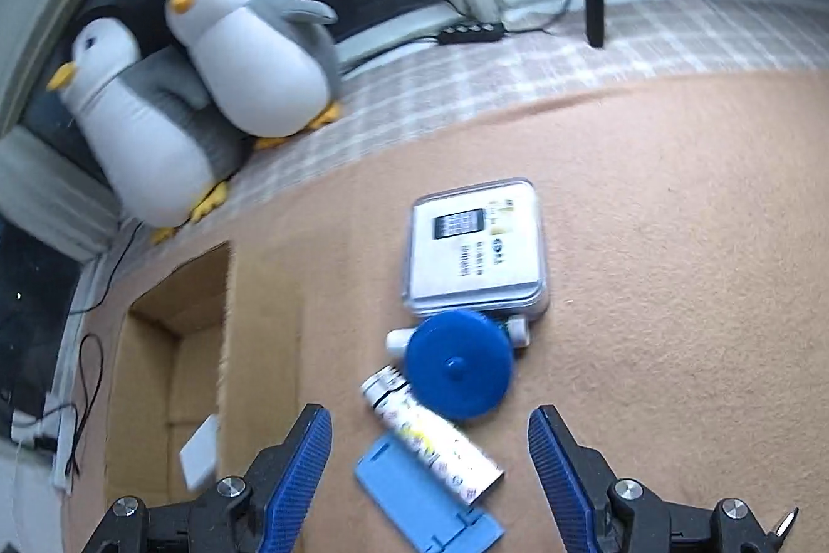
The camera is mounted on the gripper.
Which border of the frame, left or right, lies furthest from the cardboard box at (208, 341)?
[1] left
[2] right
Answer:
2
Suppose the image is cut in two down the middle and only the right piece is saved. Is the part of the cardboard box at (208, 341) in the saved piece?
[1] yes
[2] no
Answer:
2
